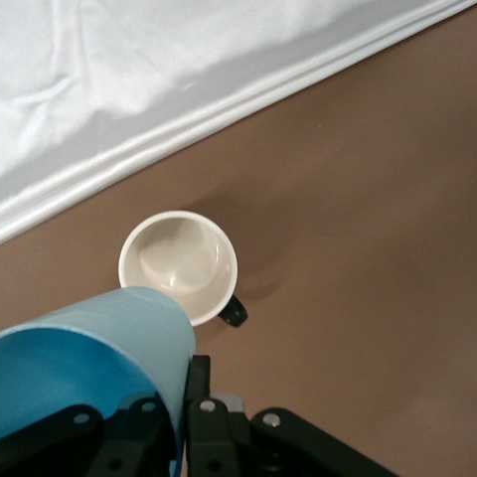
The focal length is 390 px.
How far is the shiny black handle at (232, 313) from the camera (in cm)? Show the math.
True span ≈ 2.2 cm
Endpoints: (225, 321), (242, 304)
Apparent span = sqrt((242 - 225)^2 + (321 - 304)^2) = 24 px
Distance = focal length * true span / apparent span = 390 * 2.2 / 24 = 35.8 cm
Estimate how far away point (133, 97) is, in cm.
36.4
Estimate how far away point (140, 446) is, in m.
0.09
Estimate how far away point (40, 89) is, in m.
0.36
